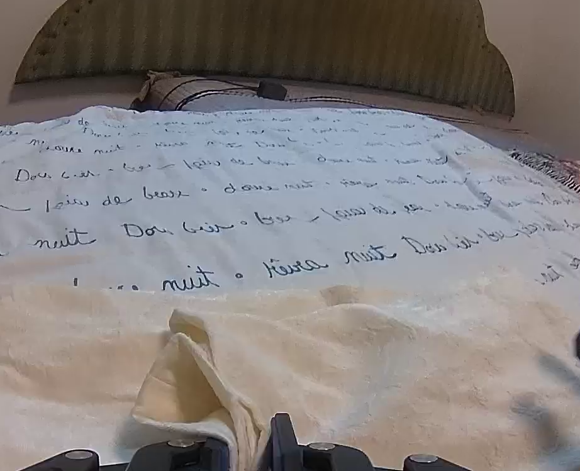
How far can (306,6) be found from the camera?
145.3 cm

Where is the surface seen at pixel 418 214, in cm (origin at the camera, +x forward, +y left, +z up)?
(41.0, -11.4, 2.1)

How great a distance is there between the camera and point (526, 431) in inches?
6.85

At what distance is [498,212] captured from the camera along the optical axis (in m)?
0.465

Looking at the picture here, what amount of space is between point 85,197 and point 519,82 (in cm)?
242.0

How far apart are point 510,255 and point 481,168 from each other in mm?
283

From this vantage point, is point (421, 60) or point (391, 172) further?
point (421, 60)

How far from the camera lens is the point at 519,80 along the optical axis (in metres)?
2.171

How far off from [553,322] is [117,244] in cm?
28.6

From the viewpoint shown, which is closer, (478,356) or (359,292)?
(478,356)

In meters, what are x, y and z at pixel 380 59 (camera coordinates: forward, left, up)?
(1.690, -0.350, 0.679)

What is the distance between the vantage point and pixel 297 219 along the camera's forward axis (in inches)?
13.96

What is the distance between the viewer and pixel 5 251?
0.840 ft

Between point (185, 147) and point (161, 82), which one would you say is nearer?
point (185, 147)

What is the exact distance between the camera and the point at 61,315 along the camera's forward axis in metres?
0.185

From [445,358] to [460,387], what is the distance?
0.048 ft

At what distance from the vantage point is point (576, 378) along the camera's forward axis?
219 mm

